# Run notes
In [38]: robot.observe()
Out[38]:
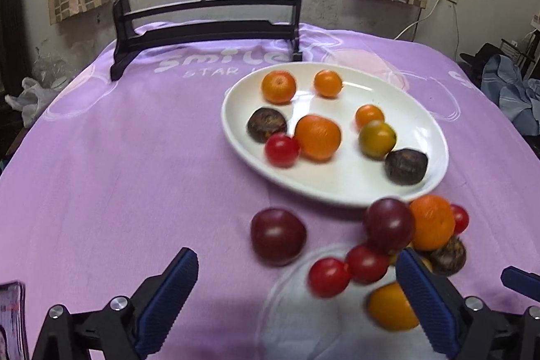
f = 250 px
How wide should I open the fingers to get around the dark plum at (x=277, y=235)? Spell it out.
Thirty-nine millimetres
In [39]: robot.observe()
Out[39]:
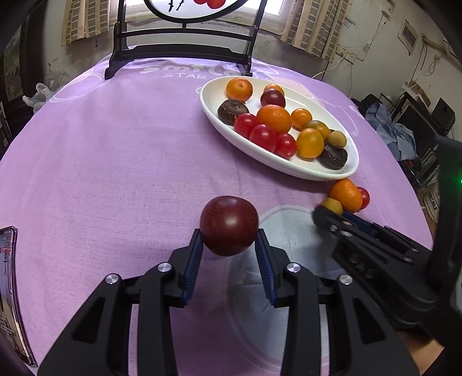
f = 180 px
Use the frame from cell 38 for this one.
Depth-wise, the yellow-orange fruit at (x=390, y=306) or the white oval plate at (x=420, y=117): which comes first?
The yellow-orange fruit
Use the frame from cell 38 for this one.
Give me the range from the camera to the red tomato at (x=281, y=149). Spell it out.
Two hundred twenty millimetres
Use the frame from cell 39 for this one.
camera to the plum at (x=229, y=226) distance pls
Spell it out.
Ninety-nine millimetres
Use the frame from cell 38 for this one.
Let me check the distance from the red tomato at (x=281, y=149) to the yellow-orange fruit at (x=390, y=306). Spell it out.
One hundred fifty-three millimetres
